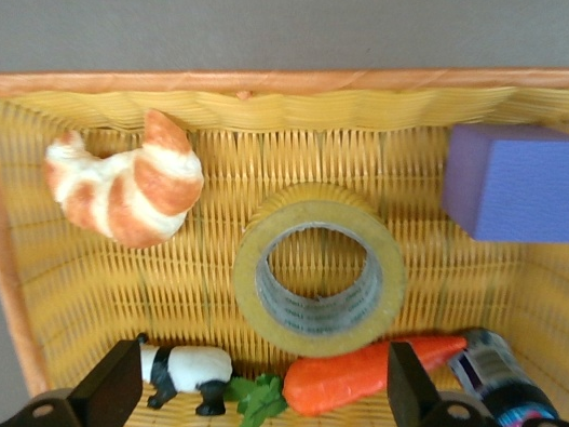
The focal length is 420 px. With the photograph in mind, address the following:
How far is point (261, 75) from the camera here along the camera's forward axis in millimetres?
223

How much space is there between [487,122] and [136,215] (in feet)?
0.77

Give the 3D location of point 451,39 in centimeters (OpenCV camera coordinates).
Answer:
(11.2, -11.6, 27.4)

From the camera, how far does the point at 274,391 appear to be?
32.4cm

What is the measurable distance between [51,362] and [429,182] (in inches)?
11.78

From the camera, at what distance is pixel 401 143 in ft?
0.96

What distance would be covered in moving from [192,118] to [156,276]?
12.9 centimetres

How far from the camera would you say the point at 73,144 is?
268 millimetres

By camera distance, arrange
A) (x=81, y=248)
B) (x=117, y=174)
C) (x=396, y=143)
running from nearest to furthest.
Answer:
1. (x=117, y=174)
2. (x=396, y=143)
3. (x=81, y=248)

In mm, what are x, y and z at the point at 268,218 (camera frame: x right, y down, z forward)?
(-10, 3, 260)

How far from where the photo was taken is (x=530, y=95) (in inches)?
9.23

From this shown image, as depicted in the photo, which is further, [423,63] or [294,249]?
[294,249]

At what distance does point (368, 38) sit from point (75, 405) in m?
0.26

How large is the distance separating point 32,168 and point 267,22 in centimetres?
18.0

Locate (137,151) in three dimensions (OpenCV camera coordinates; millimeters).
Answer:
(-93, -39, 264)

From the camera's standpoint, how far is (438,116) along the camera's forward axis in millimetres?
266

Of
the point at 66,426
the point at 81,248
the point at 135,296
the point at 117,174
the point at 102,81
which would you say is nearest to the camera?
the point at 66,426

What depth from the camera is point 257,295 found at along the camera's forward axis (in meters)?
0.28

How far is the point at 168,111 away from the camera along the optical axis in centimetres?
26.1

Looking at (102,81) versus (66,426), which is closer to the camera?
(66,426)

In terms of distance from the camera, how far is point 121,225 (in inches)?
10.37

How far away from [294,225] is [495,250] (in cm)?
16.1
